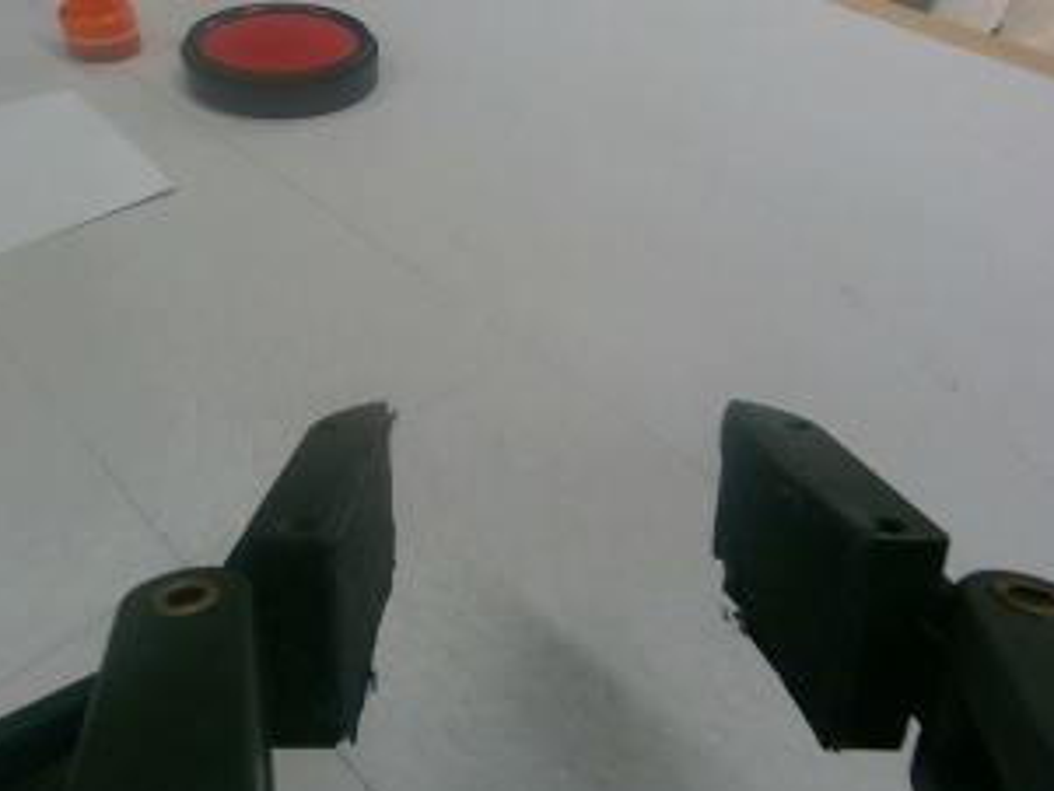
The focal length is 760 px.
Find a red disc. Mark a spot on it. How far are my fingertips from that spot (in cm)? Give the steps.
Where the fingertips would meet: at (548, 477), depth ≈ 11.2 cm
Red disc: at (271, 43), depth ≈ 27.0 cm
Ahead = object depth - fingertip depth = 27.0 - 11.2 = 15.8 cm
Right of the fingertips ≈ -8.6 cm
Down from the fingertips ≈ -14.3 cm
Total distance = sqrt(ahead^2 + right^2 + down^2) = sqrt(15.8^2 + (-8.6)^2 + (-14.3)^2) = 23.0 cm
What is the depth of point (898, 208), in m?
0.24
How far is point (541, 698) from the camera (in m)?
0.13
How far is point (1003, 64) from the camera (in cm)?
33.0
